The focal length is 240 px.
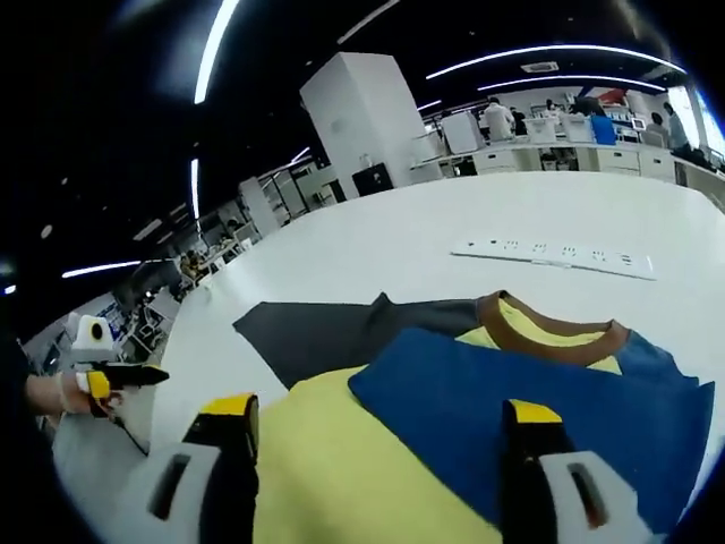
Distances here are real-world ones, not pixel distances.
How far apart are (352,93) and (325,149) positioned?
95.6 centimetres

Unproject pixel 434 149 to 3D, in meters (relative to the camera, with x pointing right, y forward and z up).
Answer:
(0.579, 2.064, 1.419)

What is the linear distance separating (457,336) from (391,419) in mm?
91

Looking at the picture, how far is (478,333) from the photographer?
0.610 feet

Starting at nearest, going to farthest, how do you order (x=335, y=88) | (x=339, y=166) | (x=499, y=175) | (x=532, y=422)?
1. (x=532, y=422)
2. (x=499, y=175)
3. (x=335, y=88)
4. (x=339, y=166)

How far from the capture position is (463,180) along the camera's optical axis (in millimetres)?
770

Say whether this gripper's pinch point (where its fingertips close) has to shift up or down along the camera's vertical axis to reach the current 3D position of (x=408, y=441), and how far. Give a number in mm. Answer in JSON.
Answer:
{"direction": "down", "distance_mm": 44}

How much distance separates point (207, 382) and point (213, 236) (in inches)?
256.42

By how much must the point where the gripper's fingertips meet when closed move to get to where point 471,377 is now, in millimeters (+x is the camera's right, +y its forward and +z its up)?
(57, 28, -9)

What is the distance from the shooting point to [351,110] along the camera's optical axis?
222.3 centimetres

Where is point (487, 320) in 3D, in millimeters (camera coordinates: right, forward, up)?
(95, 190, -26)

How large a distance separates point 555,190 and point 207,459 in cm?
66.2

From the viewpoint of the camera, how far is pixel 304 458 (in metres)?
0.143

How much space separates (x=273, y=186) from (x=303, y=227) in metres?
5.428

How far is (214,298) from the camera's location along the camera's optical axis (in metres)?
0.704

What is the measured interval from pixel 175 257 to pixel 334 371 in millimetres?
6917

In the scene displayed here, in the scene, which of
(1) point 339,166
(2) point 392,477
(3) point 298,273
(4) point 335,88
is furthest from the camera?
(1) point 339,166

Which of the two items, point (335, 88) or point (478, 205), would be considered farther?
point (335, 88)

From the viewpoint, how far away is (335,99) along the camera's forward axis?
2.217 metres

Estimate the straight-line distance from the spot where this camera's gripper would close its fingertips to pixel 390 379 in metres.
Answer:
0.056

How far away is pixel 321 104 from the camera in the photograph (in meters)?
2.389

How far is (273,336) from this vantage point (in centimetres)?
32.4

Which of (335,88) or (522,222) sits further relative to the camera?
(335,88)

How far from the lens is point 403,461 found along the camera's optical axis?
122mm

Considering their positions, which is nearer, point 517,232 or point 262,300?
point 517,232

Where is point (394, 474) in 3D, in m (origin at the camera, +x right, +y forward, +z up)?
(0.011, 0.116, -0.115)

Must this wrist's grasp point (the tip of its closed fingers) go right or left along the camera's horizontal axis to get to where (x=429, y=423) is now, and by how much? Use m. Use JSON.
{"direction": "right", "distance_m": 0.024}
